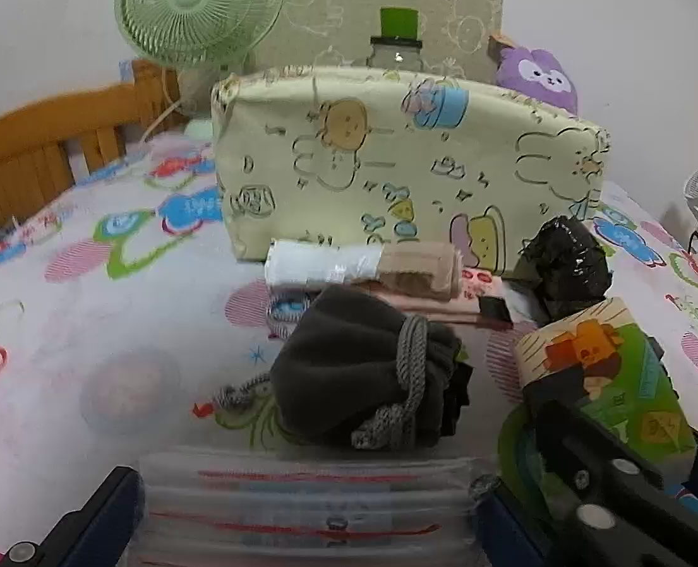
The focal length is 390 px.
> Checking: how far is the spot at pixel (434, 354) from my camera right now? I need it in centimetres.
11 centimetres
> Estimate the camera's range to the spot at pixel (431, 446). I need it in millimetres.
122 millimetres
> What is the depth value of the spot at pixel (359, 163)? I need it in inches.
7 inches
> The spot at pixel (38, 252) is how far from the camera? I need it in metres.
0.24 metres
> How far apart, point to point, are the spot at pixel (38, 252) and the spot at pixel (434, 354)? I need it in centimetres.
30 centimetres
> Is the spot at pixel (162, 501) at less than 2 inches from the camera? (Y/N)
N
